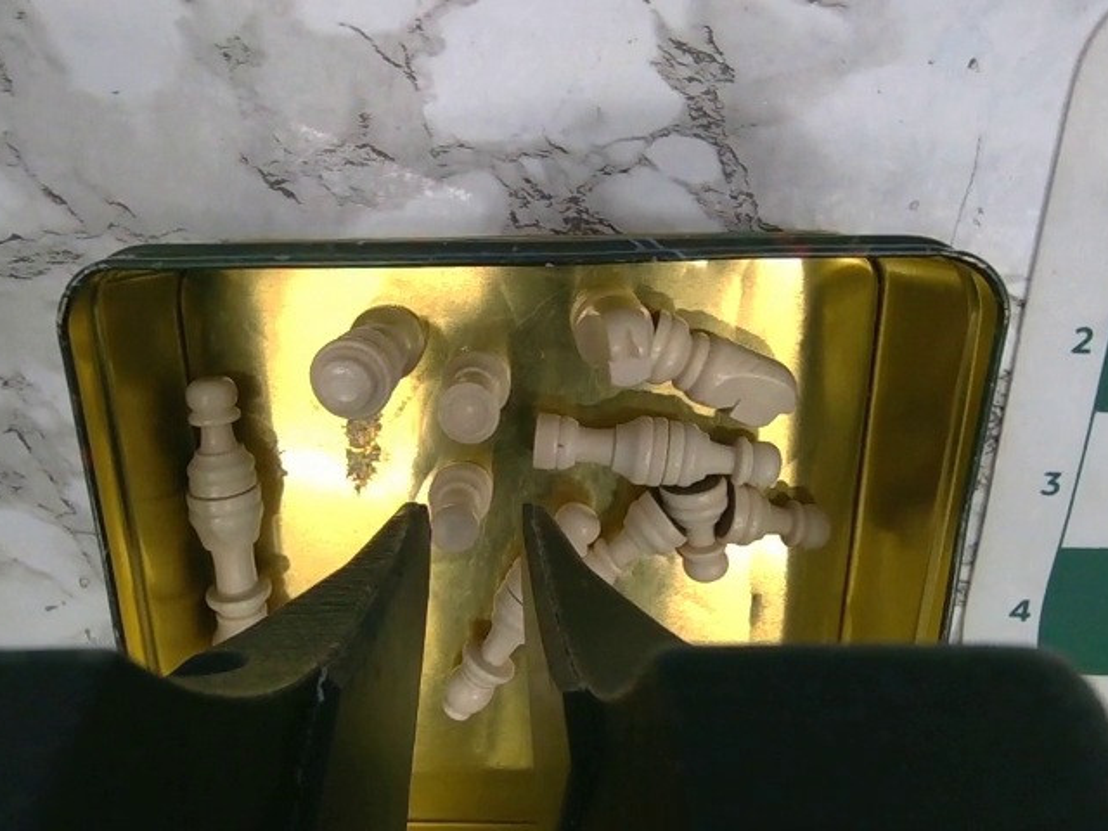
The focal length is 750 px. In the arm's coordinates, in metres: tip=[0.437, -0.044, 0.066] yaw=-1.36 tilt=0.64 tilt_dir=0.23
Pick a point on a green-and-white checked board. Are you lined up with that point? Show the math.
Green-and-white checked board: at (1107, 546)
Where the gripper would land if lowered straight down: (483, 461)
Offset right in the image ≈ 0.165 m
Offset up in the image ≈ -0.024 m
Image right, in the arm's axes = (cos(yaw), sin(yaw)) = (cos(-1.36), sin(-1.36)) = (0.209, -0.978)
Image up, in the arm's axes = (-sin(yaw), cos(yaw)) = (0.978, 0.209)
Move = offset right * image right + offset up * image up = 0.165 * (0.209, -0.978) + (-0.024) * (0.978, 0.209) = (0.011, -0.166) m
Target = tip + move = (0.437, -0.044) + (0.011, -0.166) = (0.448, -0.210) m
Distance to move = sqrt(0.011^2 + (-0.166)^2) = 0.166 m
Lined up (within 0.02 m)? 0.166 >= 0.02, so no
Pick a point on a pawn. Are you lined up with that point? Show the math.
Pawn: at (364, 362)
Where the gripper would land if lowered straight down: (483, 461)
Offset right in the image ≈ -0.020 m
Offset up in the image ≈ 0.032 m
Image right, in the arm's axes = (cos(yaw), sin(yaw)) = (cos(-1.36), sin(-1.36)) = (0.209, -0.978)
Image up, in the arm's axes = (-sin(yaw), cos(yaw)) = (0.978, 0.209)
Move = offset right * image right + offset up * image up = -0.020 * (0.209, -0.978) + 0.032 * (0.978, 0.209) = (0.027, 0.026) m
Target = tip + move = (0.437, -0.044) + (0.027, 0.026) = (0.464, -0.018) m
Distance to move = sqrt(0.027^2 + 0.026^2) = 0.037 m
Lined up (within 0.02 m)? 0.037 >= 0.02, so no
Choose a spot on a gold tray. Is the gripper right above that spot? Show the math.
Gold tray: at (873, 312)
Where the gripper would land if lowered straight down: (483, 461)
Offset right in the image ≈ 0.094 m
Offset up in the image ≈ 0.037 m
Image right, in the arm's axes = (cos(yaw), sin(yaw)) = (cos(-1.36), sin(-1.36)) = (0.209, -0.978)
Image up, in the arm's axes = (-sin(yaw), cos(yaw)) = (0.978, 0.209)
Move = offset right * image right + offset up * image up = 0.094 * (0.209, -0.978) + 0.037 * (0.978, 0.209) = (0.056, -0.084) m
Target = tip + move = (0.437, -0.044) + (0.056, -0.084) = (0.493, -0.128) m
Distance to move = sqrt(0.056^2 + (-0.084)^2) = 0.101 m
Lined up (within 0.02 m)? 0.101 >= 0.02, so no
